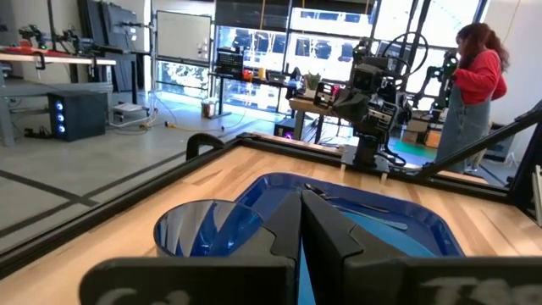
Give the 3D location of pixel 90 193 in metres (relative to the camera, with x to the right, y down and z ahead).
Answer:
(-1.415, 0.294, 2.097)

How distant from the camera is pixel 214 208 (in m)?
0.269

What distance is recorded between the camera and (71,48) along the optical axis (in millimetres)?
3541

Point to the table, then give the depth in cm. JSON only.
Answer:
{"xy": [195, 181], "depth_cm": 56.2}

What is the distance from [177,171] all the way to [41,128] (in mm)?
3592

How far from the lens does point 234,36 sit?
14.950ft

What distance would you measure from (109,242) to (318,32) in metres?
4.519

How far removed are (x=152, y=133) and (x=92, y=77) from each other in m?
1.051

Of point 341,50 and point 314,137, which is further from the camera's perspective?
point 341,50

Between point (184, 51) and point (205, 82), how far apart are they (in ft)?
2.130

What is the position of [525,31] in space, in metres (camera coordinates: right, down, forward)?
(2.826, -1.389, 3.062)

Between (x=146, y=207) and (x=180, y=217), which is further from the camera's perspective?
(x=146, y=207)

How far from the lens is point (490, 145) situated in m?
0.649

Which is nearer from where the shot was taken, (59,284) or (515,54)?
(59,284)

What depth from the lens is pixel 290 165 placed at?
28.56 inches

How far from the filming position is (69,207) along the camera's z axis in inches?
75.09

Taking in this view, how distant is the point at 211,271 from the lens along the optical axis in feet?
0.116

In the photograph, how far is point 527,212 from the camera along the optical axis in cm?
63.6
